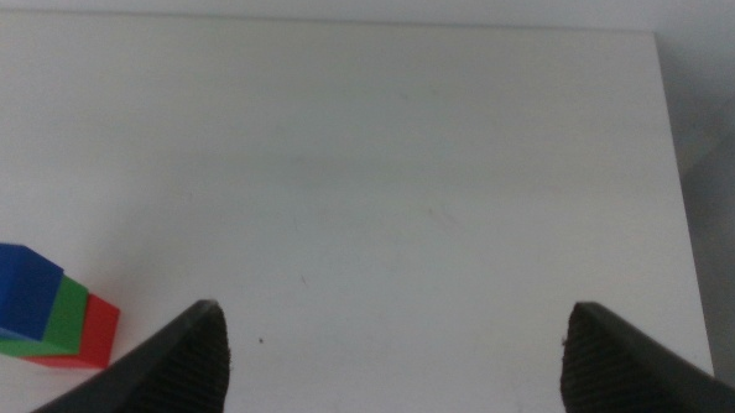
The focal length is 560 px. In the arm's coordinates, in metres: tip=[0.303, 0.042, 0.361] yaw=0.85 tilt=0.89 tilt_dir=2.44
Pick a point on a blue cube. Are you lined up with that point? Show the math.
Blue cube: at (8, 292)
Going straight down, the gripper lands: below the picture
Gap right in the picture ≈ -0.230 m
Gap up in the picture ≈ 0.089 m
Picture right, in the arm's axes = (cos(yaw), sin(yaw)) = (cos(0.85), sin(0.85)) = (0.660, 0.751)
Picture up, in the arm's axes = (-sin(yaw), cos(yaw)) = (-0.751, 0.660)
Move = gap right · picture right + gap up · picture up = -0.230 · (0.660, 0.751) + 0.089 · (-0.751, 0.660) = (-0.219, -0.114) m
New position = tip + move = (0.303, 0.042) + (-0.219, -0.114) = (0.084, -0.072) m
Distance to move = √((-0.219)² + (-0.114)²) = 0.247 m
Lined up (within 0.02 m)? 0.247 ≥ 0.02, so no
